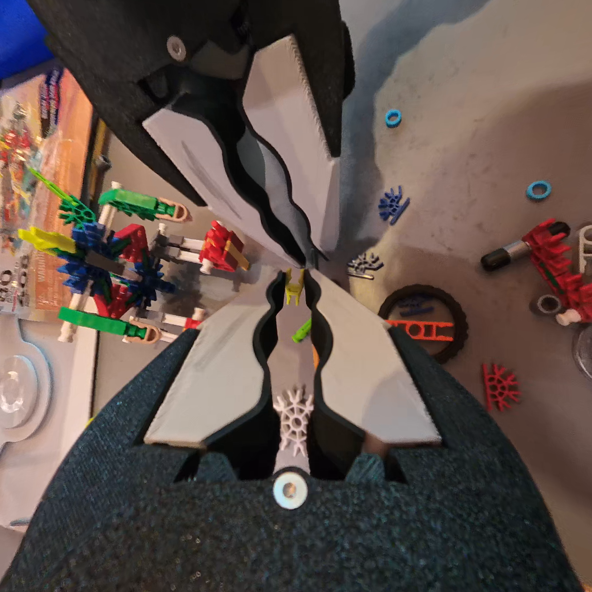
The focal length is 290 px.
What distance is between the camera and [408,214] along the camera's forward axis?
17.4cm

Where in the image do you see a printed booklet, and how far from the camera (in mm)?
[4,200], 305 mm

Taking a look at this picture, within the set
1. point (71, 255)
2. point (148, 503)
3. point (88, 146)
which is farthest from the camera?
point (88, 146)

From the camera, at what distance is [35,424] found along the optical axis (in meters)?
0.243

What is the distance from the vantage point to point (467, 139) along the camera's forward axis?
169mm

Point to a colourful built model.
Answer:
[117, 260]

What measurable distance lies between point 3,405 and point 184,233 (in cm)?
22.4

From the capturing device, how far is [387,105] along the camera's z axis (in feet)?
0.615

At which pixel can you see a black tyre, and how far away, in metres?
[460,324], 0.149 metres

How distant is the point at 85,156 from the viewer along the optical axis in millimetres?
261

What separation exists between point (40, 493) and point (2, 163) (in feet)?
1.065

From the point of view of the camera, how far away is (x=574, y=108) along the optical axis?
15.3 centimetres

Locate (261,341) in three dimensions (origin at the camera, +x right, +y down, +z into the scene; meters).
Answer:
(-0.011, 0.015, 0.096)

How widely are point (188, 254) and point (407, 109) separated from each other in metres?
0.163

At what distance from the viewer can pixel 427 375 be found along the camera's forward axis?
0.255 ft

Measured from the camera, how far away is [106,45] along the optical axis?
0.308 ft

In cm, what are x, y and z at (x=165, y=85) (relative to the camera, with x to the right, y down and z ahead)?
(-4.5, -7.3, 10.4)

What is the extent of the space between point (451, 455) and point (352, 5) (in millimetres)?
273

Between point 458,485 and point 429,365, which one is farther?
point 429,365

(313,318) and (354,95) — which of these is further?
(354,95)
